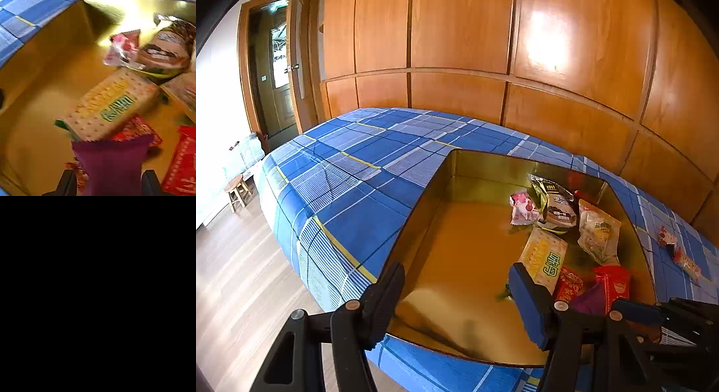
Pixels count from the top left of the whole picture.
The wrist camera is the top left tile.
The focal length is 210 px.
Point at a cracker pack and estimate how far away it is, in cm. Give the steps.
Location: (113, 103)
Edges: (71, 133), (147, 78)
Apparent size = √((147 - 71)² + (133 - 78)²) = 94 px
Physical size ≈ 9.2 cm
Distance = focal length × physical size / apparent size = 210 × 9.2 / 94 = 20.6 cm
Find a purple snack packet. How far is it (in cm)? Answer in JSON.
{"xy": [113, 174], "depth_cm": 13.9}
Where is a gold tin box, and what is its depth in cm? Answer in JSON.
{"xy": [31, 66], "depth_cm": 27.7}
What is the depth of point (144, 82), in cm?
20.5
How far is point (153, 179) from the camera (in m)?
0.102
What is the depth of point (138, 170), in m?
0.138
